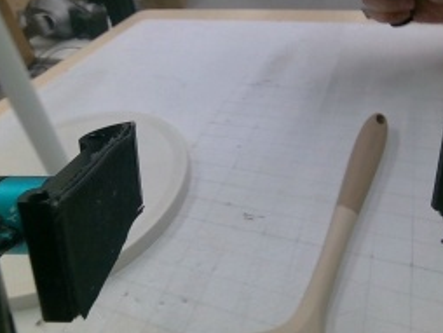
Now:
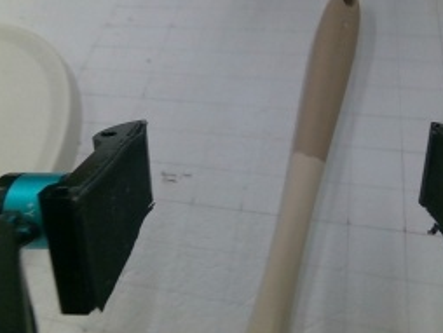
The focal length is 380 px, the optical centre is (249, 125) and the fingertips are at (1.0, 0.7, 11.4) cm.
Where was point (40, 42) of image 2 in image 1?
[169, 127]
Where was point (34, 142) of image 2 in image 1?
[160, 186]
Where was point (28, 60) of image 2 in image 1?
[160, 136]
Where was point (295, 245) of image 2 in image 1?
[333, 265]
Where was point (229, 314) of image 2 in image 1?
[284, 302]
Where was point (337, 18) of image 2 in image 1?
[371, 130]
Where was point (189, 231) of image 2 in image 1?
[260, 249]
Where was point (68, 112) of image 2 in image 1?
[185, 171]
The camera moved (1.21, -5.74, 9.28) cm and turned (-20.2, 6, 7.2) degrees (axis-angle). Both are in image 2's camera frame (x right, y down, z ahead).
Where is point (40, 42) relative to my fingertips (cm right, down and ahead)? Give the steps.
In image 1: (169, 127)
Lens distortion: small
Corrected for the turn = (169, 127) rotated by (20.2, -6, -7.2) degrees = (112, 0)
Disparity in x = 112 - 40 = 72 px
Pixels from centre = 112 - 249 = -137 px
Depth = (focal length × move right - pixels from centre × move ahead) / disparity = (380 × 1.21 - (-137) × 9.28) / 72 = (459.8 - (-1271.36)) / 72 = 1731.16 / 72 = 24.0 cm
Right of the camera = (x - centre x) × depth / focal length = (40 - 249) × 24.0 / 380 = -13.2 cm
Down from the camera = (y - centre y) × depth / focal length = (42 - 125) × 24.0 / 380 = -5.2 cm
Offset = (right, down, depth) - fingertips = (-13.2, -5.2, 24.0) - (1.0, 0.7, 11.4) = (-14.2, -5.9, 12.6) cm
If I closed now, would that point be between the fingertips? no
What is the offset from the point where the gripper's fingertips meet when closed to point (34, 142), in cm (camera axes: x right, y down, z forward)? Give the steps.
In image 1: (160, 186)
Lens distortion: small
Corrected for the turn = (160, 186) rotated by (20.2, -6, -7.2) degrees = (117, 64)
Disparity in x = 117 - 34 = 83 px
Pixels from centre = 117 - 249 = -132 px
Depth = (focal length × move right - pixels from centre × move ahead) / disparity = (380 × 1.21 - (-132) × 9.28) / 83 = (459.8 - (-1224.96)) / 83 = 1684.76 / 83 = 20.3 cm
Right of the camera ≈ -11.7 cm
Down from the camera ≈ 0.9 cm
Offset = (right, down, depth) - fingertips = (-11.7, 0.9, 20.3) - (1.0, 0.7, 11.4) = (-12.7, 0.2, 8.9) cm
If I closed now, would that point be between the fingertips? no
